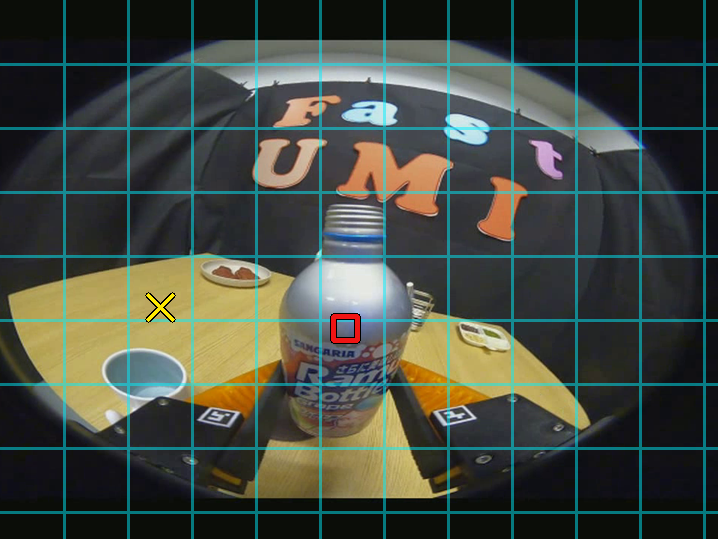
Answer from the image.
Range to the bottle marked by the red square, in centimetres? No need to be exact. 10 cm
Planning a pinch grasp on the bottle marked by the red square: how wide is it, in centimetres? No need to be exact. 6 cm
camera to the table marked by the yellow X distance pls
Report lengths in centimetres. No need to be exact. 38 cm
